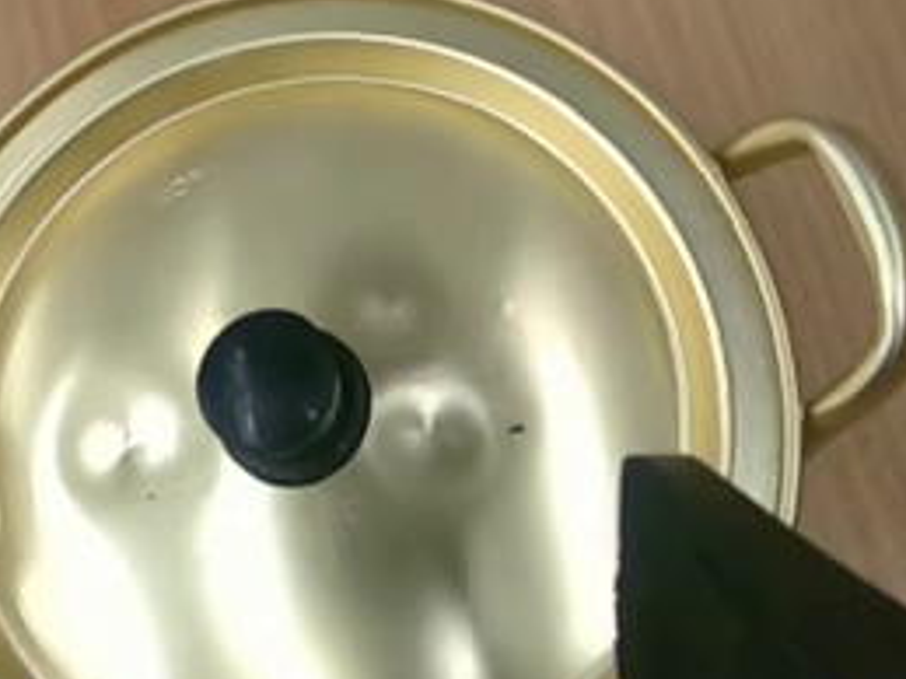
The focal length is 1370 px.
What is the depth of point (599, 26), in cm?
35.2
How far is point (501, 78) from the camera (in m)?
0.27
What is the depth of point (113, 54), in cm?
27.8
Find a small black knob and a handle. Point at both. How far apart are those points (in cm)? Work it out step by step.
Small black knob: pixel (278, 379), depth ≈ 23.1 cm
Handle: pixel (862, 183), depth ≈ 23.3 cm
Offset in the image plane ≈ 10.5 cm
Depth offset = 23.3 − 23.1 = 0.2 cm
Straight-line distance = √(offset in the image plane² + depth offset²) = √(10.5² + 0.2²) = 10.5 cm
